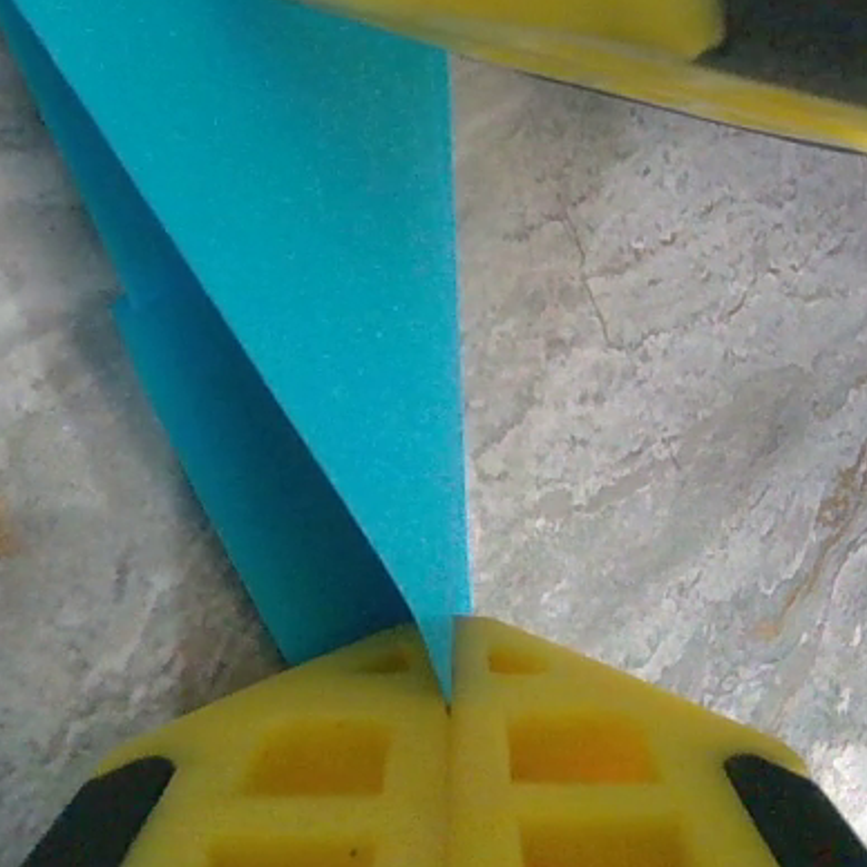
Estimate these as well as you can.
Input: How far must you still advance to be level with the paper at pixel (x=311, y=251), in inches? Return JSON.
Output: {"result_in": 0.2}
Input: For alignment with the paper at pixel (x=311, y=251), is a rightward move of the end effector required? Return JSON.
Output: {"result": false}
